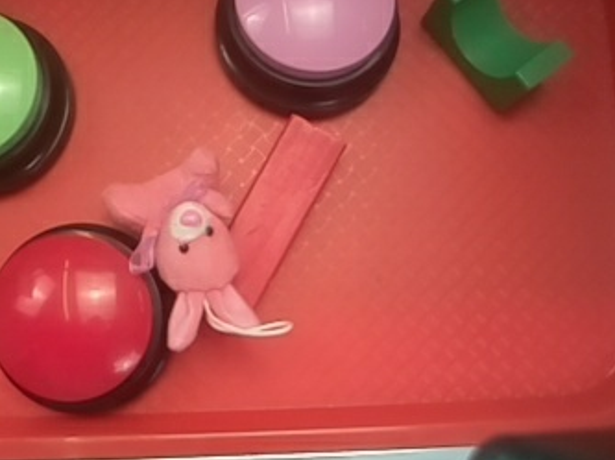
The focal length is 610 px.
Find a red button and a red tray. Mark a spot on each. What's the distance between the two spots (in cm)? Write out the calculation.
Red button: at (72, 313), depth ≈ 25.0 cm
Red tray: at (488, 327), depth ≈ 28.8 cm
Difference across the image ≈ 18.7 cm
Depth difference = 28.8 − 25.0 = 3.8 cm
Distance = √(difference across the image² + depth difference²) = √(18.7² + 3.8²) = 19.1 cm
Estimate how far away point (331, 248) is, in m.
0.288
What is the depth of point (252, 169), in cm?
28.8
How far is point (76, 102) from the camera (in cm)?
28.8
